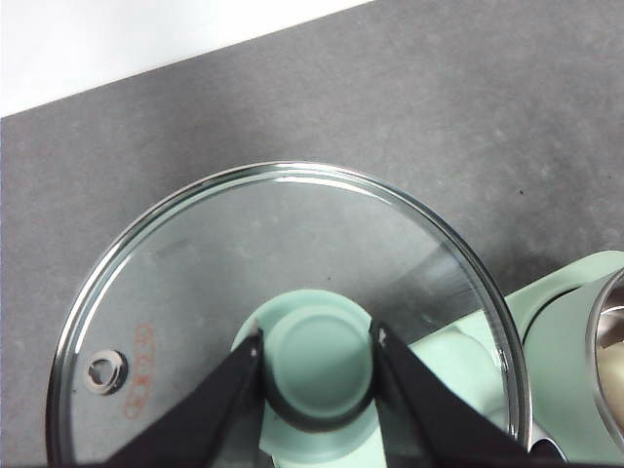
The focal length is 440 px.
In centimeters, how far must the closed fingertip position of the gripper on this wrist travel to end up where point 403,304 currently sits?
27.8

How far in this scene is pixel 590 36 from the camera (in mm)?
544

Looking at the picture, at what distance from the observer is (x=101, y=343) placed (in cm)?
14.6

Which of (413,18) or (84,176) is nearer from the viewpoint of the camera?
(84,176)

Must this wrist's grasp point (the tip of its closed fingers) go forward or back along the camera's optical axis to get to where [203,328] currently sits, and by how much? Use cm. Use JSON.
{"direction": "forward", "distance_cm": 3.8}

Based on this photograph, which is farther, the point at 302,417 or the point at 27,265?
the point at 27,265

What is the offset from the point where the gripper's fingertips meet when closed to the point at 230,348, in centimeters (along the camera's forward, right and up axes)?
(4.1, -3.4, -1.3)

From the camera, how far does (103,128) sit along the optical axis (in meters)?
0.45

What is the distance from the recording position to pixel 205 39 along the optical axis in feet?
1.56

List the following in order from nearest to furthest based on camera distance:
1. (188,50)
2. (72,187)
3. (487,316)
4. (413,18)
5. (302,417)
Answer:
1. (302,417)
2. (487,316)
3. (72,187)
4. (188,50)
5. (413,18)

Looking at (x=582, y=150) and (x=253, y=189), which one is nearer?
(x=253, y=189)

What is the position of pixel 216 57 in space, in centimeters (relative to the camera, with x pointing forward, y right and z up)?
(49.2, -11.3, 19.6)

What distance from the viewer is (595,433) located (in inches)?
10.38

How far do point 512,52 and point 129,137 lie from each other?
1.452 feet

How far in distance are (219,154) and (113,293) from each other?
31.9 centimetres

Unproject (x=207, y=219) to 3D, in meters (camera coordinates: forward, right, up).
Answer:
(0.163, -0.041, 0.005)

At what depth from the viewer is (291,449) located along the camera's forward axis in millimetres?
110

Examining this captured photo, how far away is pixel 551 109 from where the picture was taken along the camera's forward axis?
0.50 meters

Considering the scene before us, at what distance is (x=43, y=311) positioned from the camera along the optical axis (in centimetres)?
38.4

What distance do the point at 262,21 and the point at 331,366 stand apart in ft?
1.56

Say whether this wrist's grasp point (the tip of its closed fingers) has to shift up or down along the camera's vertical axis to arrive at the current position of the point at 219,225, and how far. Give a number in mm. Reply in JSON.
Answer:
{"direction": "up", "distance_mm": 33}

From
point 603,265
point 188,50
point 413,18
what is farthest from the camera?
point 413,18

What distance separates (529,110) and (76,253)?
1.608ft

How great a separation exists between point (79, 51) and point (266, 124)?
18.6cm

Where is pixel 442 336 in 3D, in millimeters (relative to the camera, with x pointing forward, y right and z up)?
(253, 70, -59)

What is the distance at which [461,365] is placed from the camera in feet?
0.81

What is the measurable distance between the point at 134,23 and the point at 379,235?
305mm
